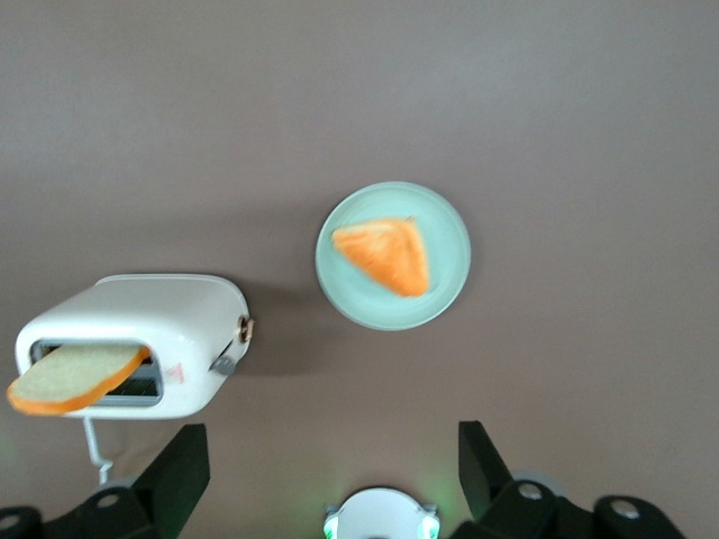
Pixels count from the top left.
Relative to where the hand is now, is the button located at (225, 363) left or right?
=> Looks like left.
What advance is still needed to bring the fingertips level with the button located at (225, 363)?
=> Looks like 329 mm.
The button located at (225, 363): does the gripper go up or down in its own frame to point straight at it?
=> It's down in the gripper's frame.
